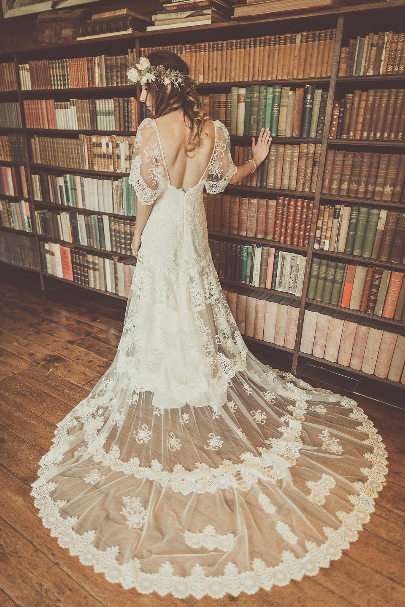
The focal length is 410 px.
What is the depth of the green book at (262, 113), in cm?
223.0
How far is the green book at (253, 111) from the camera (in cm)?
225.8
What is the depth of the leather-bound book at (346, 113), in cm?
202.9
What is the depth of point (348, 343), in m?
2.344
